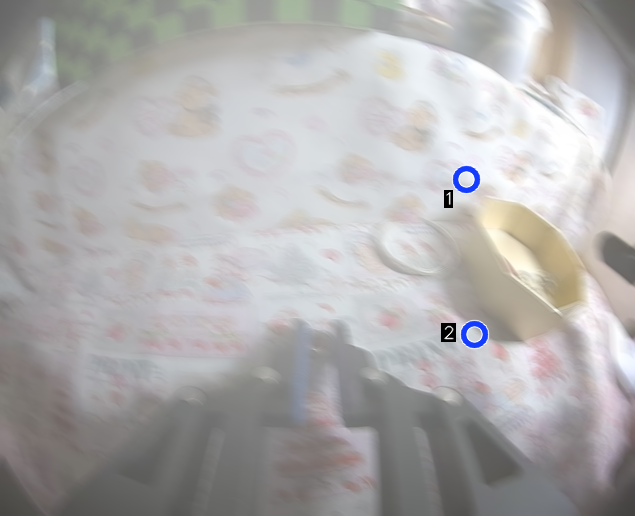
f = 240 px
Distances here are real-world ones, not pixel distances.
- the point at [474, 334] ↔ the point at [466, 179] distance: 122 mm.
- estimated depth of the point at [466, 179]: 164 mm.
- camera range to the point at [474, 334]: 130 mm.
